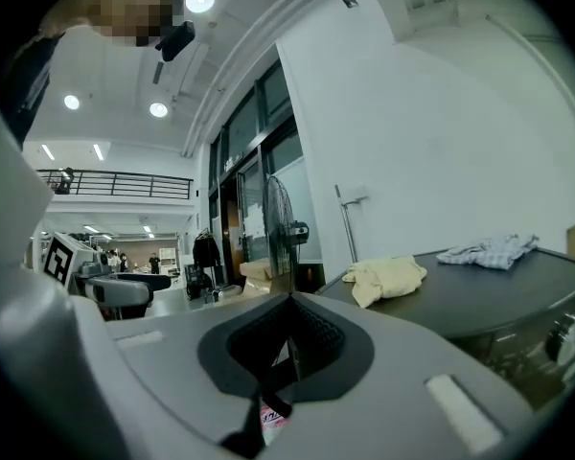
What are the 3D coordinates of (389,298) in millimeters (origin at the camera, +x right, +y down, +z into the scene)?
(196, 135, 232)

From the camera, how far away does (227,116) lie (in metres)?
3.002

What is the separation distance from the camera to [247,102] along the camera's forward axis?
259.4 cm

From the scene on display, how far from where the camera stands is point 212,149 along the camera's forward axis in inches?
148.82

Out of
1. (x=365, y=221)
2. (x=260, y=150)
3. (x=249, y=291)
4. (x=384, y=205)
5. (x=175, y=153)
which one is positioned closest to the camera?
(x=384, y=205)

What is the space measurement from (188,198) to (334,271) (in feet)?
15.975

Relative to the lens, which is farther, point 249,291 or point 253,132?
point 253,132

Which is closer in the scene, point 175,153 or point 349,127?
point 349,127

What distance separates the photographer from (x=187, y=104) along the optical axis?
285.9 cm

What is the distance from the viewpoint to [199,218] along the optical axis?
11.297ft

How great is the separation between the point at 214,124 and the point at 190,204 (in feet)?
8.050

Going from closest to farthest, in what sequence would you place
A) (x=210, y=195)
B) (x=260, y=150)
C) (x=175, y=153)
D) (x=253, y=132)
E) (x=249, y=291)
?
1. (x=249, y=291)
2. (x=260, y=150)
3. (x=253, y=132)
4. (x=210, y=195)
5. (x=175, y=153)

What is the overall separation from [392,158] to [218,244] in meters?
3.483

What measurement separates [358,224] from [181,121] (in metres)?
5.675

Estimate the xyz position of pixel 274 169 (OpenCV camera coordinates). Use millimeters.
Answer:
(-193, -886, 2008)

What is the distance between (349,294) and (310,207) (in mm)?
1274

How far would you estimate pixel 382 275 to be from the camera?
27.1 centimetres

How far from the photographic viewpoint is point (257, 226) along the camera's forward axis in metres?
2.158

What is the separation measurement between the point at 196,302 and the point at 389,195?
3.397 meters

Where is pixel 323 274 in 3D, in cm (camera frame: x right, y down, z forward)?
(37.1, 46.6, 145.2)

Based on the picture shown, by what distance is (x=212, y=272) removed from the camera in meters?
3.148

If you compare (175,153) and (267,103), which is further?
(175,153)

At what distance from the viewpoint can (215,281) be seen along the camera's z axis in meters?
3.312
